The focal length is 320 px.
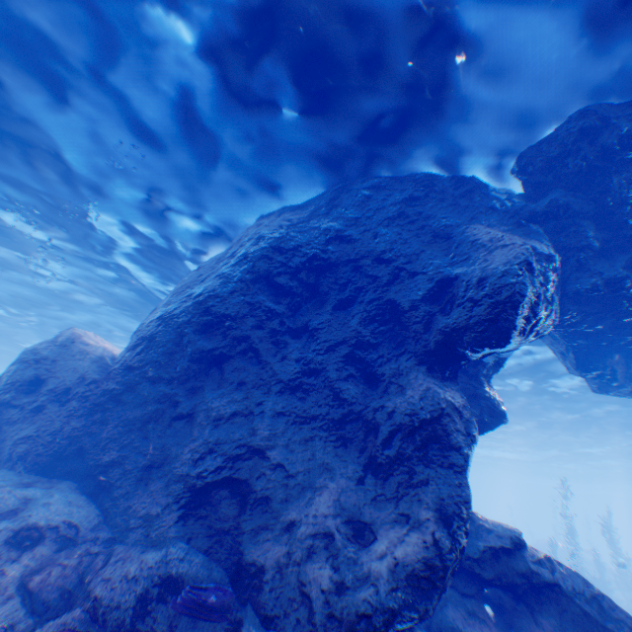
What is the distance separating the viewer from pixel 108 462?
6906 mm

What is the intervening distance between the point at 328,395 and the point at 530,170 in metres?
6.90

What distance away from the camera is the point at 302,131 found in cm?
753

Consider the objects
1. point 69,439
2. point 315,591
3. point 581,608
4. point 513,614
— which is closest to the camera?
point 315,591

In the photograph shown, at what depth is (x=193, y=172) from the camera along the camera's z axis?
8.97 meters

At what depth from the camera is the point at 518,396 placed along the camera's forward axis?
69.6 ft

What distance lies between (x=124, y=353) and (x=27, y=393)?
2.51 meters

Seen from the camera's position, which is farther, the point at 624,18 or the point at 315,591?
the point at 624,18

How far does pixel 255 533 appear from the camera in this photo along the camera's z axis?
5.45 m

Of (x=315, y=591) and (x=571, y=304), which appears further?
(x=571, y=304)

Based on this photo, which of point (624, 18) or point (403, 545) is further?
point (624, 18)

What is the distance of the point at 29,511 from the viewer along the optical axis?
20.5ft

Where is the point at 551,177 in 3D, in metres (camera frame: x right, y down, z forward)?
(5.26, -3.10, 7.05)

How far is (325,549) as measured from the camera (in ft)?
15.5

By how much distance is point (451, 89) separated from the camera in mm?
6367

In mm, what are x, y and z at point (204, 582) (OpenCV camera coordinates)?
(-1783, 4270, 5070)

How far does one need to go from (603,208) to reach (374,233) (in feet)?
16.1

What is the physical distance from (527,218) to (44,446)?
12.2 m

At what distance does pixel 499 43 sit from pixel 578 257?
464 cm

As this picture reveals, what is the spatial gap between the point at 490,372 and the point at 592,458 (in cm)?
4087

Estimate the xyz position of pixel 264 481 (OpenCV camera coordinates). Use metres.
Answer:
(-0.96, 3.07, 5.87)

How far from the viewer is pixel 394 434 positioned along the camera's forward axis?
579 cm

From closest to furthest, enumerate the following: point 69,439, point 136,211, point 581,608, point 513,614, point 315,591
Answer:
point 315,591 < point 581,608 < point 513,614 < point 69,439 < point 136,211
